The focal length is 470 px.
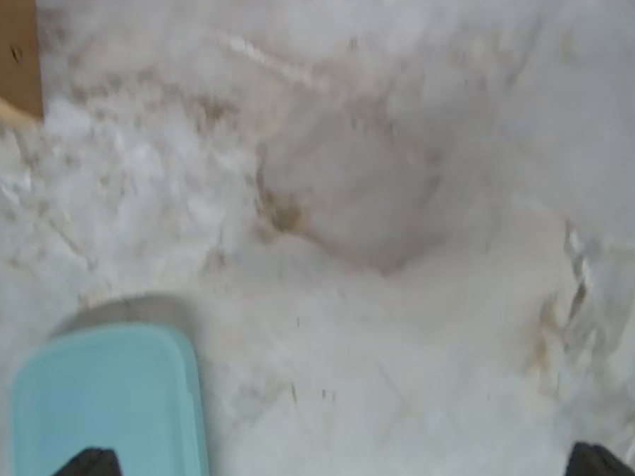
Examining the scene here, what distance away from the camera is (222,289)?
0.221m

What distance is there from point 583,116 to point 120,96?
0.739 ft

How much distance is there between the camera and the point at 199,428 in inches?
8.38

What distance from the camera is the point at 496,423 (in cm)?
20.3

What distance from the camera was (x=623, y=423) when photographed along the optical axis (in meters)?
0.198

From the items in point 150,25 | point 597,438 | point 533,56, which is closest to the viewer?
point 597,438

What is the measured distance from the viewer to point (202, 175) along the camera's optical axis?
0.750 ft

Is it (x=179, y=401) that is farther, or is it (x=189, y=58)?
(x=189, y=58)

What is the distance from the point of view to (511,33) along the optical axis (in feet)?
0.731

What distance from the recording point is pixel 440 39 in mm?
226

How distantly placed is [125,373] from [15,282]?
70 millimetres

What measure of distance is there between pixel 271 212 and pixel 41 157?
11.7 centimetres

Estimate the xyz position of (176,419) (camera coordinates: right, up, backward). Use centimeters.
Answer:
(-5.9, -7.1, -21.2)

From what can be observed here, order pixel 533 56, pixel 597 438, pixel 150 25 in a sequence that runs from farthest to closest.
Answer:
pixel 150 25, pixel 533 56, pixel 597 438

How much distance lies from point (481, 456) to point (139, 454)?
14.4 cm

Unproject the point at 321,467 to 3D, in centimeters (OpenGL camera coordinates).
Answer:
(0.3, -8.9, -20.8)

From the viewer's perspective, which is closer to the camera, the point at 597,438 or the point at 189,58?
the point at 597,438

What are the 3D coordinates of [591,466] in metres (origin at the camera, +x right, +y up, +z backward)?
(0.052, -0.040, -0.090)

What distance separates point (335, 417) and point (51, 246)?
150mm

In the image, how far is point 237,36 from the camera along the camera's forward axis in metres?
0.236

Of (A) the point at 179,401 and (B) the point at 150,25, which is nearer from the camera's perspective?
(A) the point at 179,401

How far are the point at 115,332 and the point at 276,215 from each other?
84mm

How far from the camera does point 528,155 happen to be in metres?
0.215
